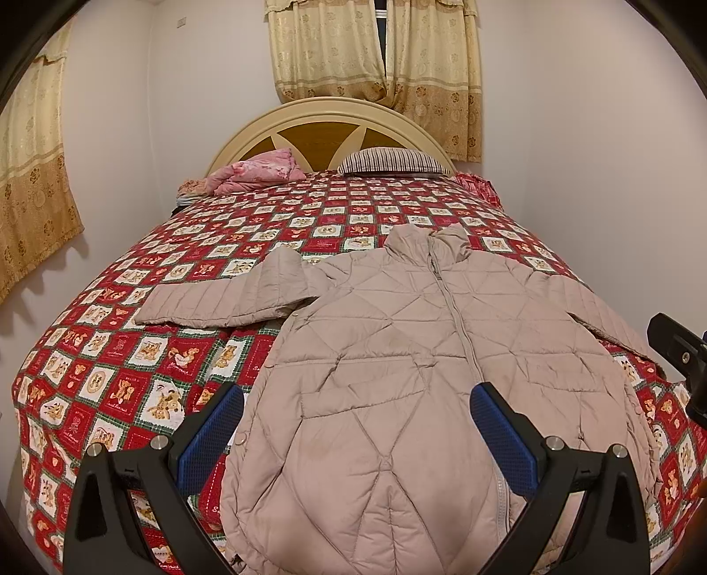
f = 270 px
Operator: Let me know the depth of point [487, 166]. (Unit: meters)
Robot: 1.583
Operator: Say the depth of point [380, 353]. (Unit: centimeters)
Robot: 27.6
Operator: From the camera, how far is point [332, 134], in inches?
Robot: 58.1
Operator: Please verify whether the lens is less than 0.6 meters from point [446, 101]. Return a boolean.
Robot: False
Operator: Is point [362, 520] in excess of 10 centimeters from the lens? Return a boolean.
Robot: True
